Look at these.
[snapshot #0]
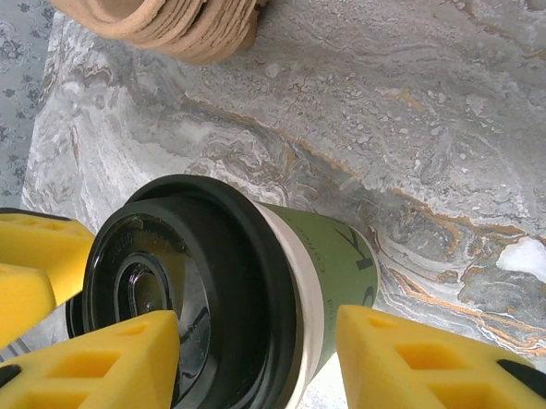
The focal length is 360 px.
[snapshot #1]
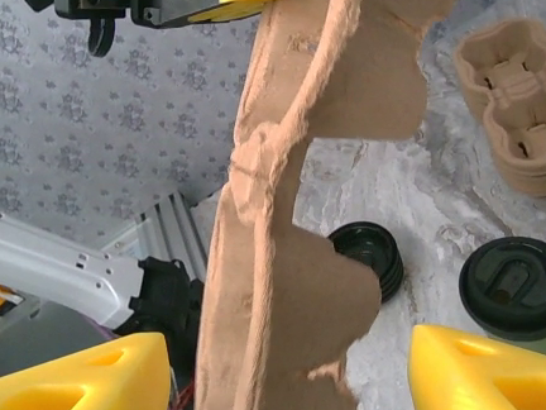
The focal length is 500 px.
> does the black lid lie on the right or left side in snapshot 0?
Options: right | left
left
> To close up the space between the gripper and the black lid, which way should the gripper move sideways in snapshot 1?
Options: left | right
right
